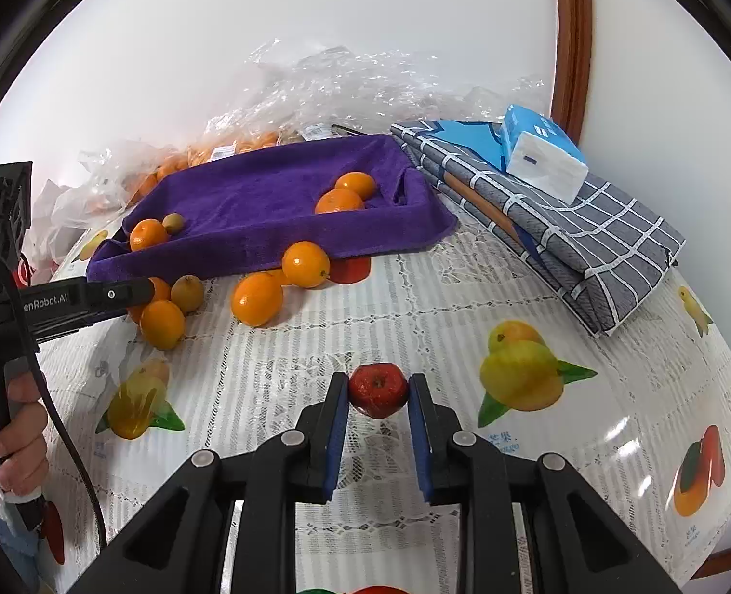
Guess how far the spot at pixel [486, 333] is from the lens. Approx. 17.1 cm
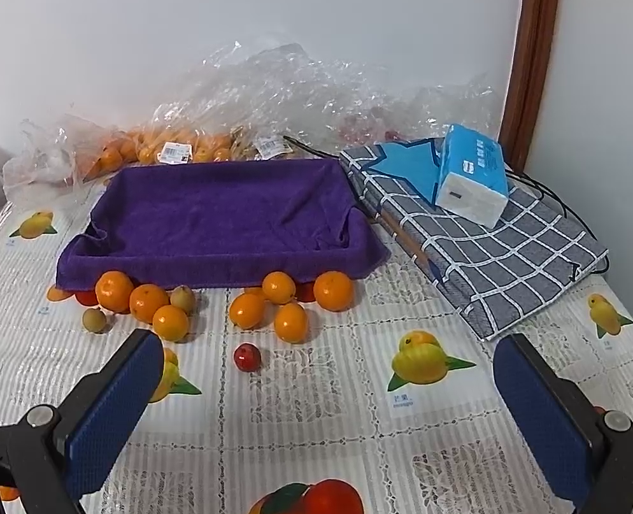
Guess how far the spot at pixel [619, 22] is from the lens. Approx. 38.4 cm
